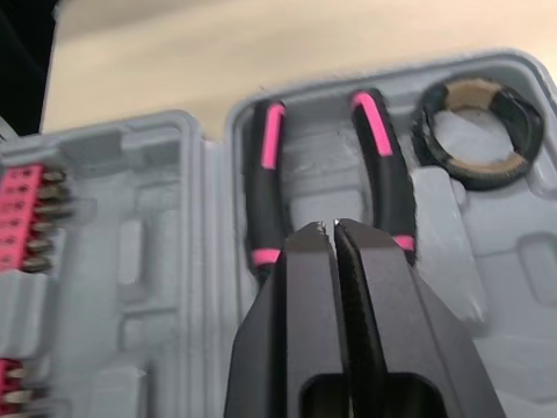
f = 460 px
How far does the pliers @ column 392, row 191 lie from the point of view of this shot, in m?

about 0.151 metres

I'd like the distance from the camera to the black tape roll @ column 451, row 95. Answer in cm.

about 17.2 centimetres

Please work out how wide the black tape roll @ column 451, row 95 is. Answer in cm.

about 4.4 centimetres

